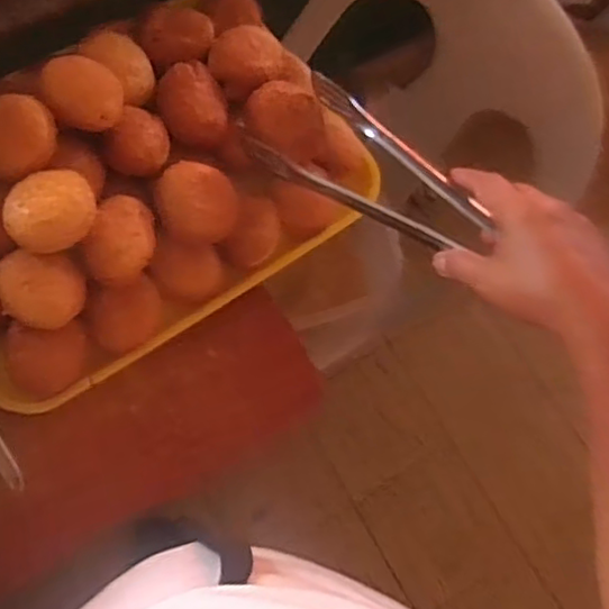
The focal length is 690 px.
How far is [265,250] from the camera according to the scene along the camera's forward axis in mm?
623

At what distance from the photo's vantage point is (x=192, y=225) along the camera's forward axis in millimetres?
568

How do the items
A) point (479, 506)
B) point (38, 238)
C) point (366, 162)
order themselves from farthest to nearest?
point (479, 506)
point (366, 162)
point (38, 238)

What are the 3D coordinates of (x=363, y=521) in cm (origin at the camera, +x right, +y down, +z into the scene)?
(8.7, 36.7, 132.9)

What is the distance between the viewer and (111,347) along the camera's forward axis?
1.868 feet

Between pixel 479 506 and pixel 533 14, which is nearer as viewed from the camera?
pixel 533 14

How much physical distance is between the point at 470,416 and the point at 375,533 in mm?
280

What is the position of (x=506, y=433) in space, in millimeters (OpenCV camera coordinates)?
(347, 218, 1398)

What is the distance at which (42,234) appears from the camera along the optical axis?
488 millimetres

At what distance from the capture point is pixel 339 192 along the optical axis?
55.6cm

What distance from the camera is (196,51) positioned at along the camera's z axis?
2.002ft

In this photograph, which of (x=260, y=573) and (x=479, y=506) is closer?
(x=260, y=573)

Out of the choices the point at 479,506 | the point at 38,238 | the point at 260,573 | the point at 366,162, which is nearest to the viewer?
the point at 260,573

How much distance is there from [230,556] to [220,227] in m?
0.263

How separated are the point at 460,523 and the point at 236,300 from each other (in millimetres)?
901

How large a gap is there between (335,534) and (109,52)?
0.979 meters

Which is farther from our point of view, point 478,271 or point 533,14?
point 533,14

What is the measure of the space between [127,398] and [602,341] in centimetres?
37.3

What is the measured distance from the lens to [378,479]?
136.0 centimetres

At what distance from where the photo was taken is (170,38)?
0.608 metres

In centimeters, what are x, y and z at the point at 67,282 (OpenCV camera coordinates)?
(-18.6, -1.7, 52.4)

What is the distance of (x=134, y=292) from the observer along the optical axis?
0.571 m

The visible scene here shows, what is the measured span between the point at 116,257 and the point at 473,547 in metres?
1.042
